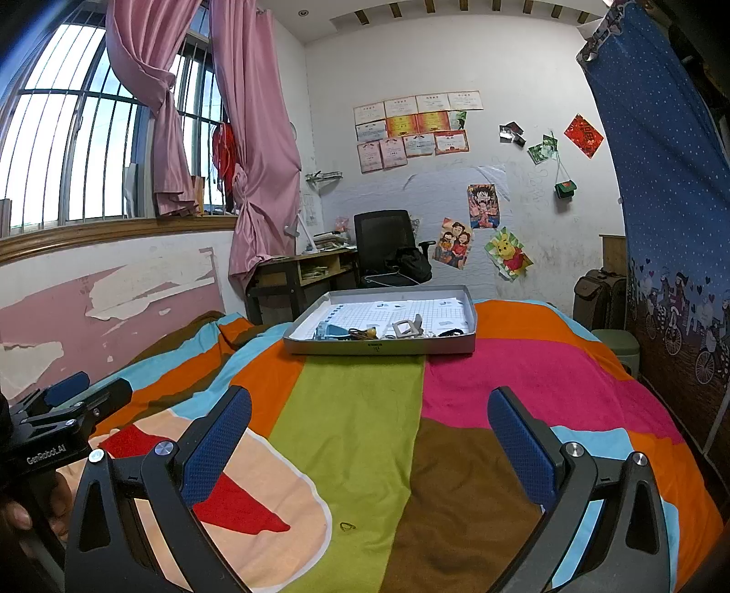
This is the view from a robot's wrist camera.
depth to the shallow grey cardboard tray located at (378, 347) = 1.4ft.
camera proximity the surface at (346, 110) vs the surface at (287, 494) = The surface at (287, 494).
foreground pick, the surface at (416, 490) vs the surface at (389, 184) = The surface at (416, 490).
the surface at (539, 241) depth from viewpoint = 6.2ft.
